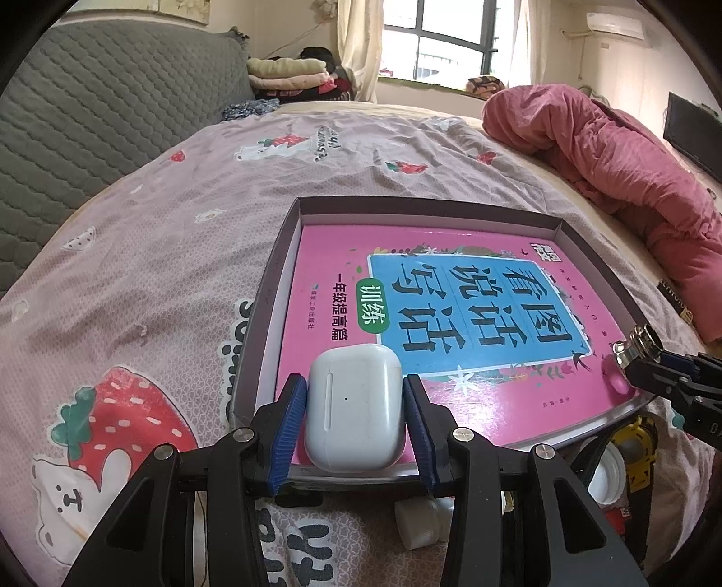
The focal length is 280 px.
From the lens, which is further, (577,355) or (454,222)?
(454,222)

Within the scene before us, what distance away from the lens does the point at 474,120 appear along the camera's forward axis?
117.1 centimetres

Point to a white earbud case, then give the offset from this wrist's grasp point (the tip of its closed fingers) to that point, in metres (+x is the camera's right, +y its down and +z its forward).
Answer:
[354,407], offset (0.000, 0.003, -0.026)

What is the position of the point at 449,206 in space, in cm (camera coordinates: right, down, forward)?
(9.1, -10.2, 25.0)

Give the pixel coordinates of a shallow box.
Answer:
(289, 235)

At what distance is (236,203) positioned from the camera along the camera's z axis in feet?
0.953

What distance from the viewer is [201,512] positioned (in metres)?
0.084

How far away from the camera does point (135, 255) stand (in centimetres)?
20.8

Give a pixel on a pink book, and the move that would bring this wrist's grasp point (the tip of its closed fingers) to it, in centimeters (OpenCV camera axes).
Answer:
[519,398], offset (9.4, 1.6, 0.5)

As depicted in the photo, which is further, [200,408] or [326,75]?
[326,75]

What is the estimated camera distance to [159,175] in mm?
371

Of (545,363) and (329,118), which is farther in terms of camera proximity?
(329,118)

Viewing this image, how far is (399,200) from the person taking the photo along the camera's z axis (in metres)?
0.247

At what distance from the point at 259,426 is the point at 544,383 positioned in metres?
0.160

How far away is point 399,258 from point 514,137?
0.898 m

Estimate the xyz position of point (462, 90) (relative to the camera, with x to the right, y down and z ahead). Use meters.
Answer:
(1.087, -2.250, 2.037)

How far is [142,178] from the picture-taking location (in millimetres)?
369

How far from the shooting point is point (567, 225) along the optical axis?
242 mm

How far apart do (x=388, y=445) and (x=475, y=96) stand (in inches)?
125.95

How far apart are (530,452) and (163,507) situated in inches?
3.98
